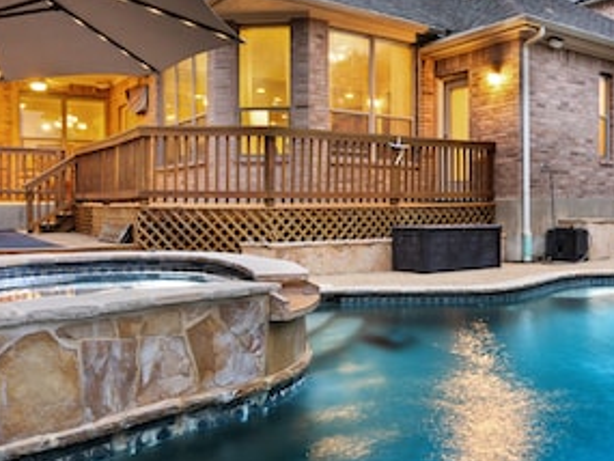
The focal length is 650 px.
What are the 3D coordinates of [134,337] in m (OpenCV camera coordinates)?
(-0.88, 0.55, 3.63)

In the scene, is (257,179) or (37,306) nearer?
(37,306)

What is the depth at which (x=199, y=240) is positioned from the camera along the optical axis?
9886 mm

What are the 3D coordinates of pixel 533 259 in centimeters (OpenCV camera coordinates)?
(402, 51, 1112)

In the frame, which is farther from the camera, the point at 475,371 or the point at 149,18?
the point at 149,18

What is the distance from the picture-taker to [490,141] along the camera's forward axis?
11.4m

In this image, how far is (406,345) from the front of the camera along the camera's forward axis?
617cm

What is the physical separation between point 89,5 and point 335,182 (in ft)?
16.1

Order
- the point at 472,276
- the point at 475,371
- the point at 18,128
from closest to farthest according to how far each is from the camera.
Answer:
the point at 475,371, the point at 472,276, the point at 18,128

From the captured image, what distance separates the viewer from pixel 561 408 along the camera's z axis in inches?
172

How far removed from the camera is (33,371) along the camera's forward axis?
3.28m

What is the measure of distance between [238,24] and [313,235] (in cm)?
401

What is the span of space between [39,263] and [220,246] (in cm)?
360

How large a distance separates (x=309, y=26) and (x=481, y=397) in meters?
7.98

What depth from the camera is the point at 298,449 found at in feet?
12.5

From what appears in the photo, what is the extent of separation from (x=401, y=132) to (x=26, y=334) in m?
9.92

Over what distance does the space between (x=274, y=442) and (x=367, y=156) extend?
23.7 feet

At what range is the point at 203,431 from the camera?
4.00 meters

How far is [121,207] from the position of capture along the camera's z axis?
1054cm

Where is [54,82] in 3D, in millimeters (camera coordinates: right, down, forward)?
(-6121, -3699, 17255)

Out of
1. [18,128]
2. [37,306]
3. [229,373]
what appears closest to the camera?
[37,306]

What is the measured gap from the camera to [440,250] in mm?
9999

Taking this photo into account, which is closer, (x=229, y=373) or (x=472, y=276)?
(x=229, y=373)
